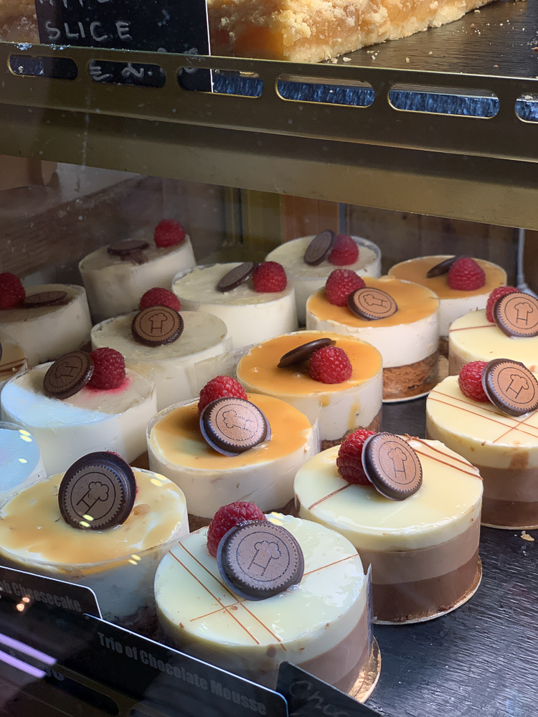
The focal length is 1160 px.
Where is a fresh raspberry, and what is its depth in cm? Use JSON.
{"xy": [230, 521], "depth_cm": 40.4}
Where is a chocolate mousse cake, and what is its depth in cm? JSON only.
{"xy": [271, 605], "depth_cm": 39.2}
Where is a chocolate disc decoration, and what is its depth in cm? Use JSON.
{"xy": [260, 560], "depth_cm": 39.3}
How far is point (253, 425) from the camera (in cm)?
47.8
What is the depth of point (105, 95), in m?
0.389
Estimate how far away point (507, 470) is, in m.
0.482
